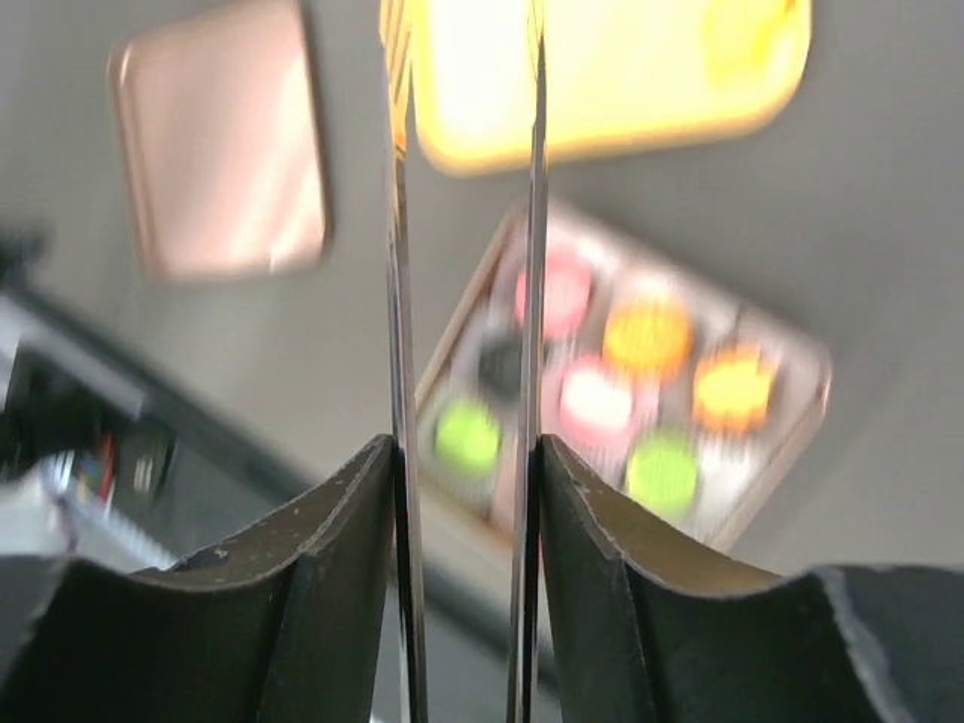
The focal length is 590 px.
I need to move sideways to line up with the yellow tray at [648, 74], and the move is 9.9 cm right.
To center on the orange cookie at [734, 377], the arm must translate right.
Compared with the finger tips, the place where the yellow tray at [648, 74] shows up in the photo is higher.
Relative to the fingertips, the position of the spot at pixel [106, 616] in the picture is lower.
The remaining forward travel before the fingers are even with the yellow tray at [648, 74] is 25.8 cm.
